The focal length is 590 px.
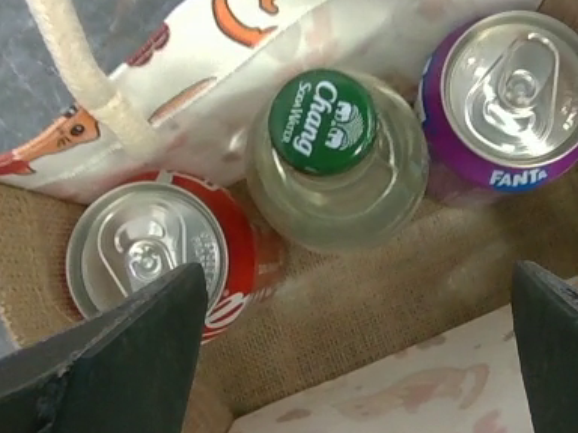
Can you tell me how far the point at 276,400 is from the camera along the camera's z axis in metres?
0.303

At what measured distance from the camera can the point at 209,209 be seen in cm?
20.2

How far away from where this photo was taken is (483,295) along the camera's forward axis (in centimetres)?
29.1

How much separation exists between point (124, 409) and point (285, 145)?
6.8 centimetres

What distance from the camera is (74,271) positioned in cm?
19.8

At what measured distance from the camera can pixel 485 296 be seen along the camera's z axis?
11.44 inches

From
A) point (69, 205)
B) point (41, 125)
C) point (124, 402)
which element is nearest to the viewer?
point (124, 402)

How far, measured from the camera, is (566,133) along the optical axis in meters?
0.185

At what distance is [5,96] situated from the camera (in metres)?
0.334

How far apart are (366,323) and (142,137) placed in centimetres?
16.3

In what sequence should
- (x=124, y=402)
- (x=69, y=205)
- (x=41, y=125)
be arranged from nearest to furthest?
(x=124, y=402), (x=69, y=205), (x=41, y=125)

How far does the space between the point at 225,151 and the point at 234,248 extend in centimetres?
4.5

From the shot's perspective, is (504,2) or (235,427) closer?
(504,2)

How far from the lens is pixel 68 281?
19.7 cm

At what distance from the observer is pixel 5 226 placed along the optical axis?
0.177 meters

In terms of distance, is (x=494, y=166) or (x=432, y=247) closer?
(x=494, y=166)

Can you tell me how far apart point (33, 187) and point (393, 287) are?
177 millimetres

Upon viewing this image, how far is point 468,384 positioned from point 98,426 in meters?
0.175

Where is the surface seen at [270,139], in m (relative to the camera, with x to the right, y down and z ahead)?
(-0.004, -0.019, 0.143)

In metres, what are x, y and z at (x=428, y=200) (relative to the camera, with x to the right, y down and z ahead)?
(0.072, -0.008, 0.298)

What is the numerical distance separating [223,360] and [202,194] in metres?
0.131

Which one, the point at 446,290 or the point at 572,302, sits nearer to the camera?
the point at 572,302

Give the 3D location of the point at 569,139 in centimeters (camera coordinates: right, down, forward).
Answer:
(9.4, -2.6, 18.5)
